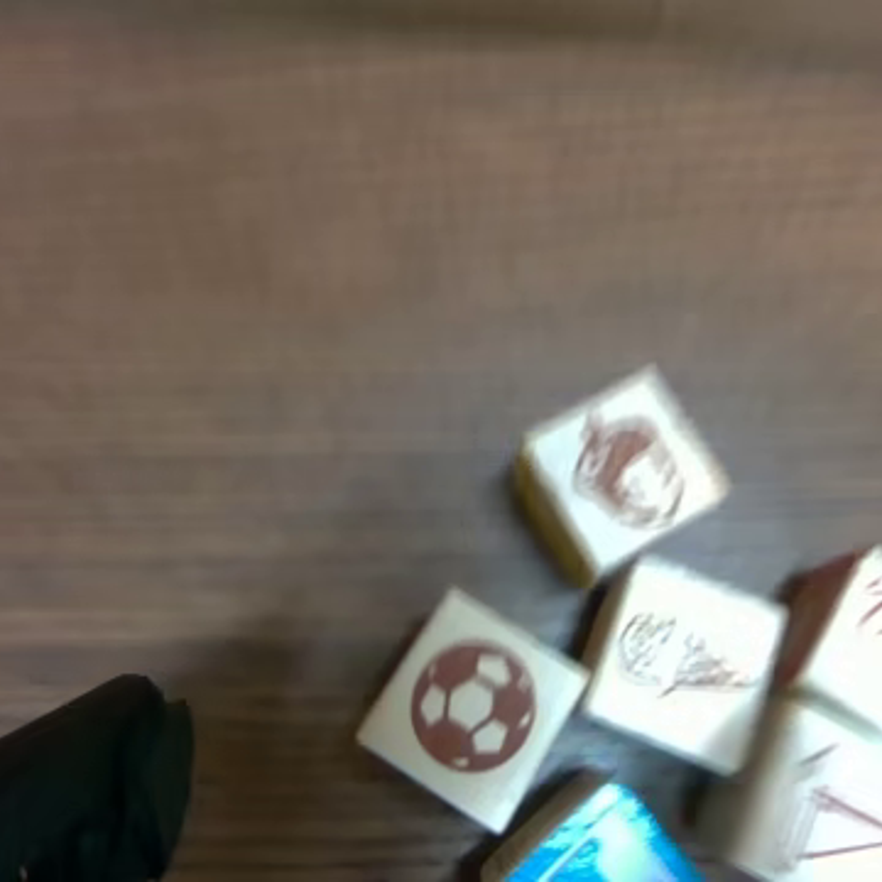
direction to move the white butterfly block at (x=819, y=817) to reach the white cube at (x=682, y=645), left or right: left
Vertical direction in the photo, the white butterfly block at (x=819, y=817) to the white cube at (x=682, y=645): up.
